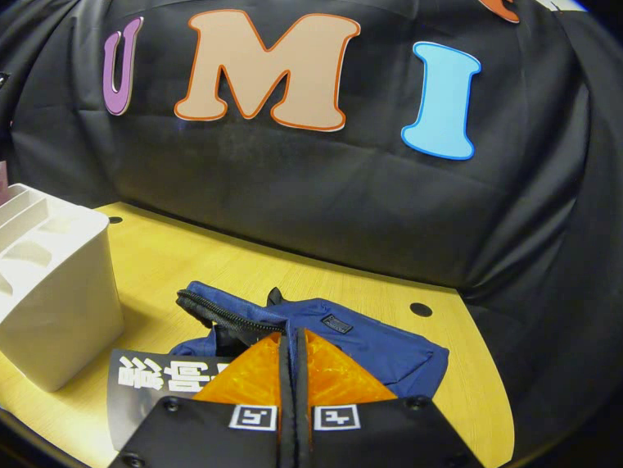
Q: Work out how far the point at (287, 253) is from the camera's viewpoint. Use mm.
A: 725
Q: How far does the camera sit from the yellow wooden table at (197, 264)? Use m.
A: 0.557
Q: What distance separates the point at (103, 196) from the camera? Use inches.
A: 28.0
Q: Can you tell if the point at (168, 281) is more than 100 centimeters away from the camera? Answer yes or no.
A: No
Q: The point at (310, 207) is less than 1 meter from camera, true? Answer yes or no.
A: Yes
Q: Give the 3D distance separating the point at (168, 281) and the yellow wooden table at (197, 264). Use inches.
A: 4.0
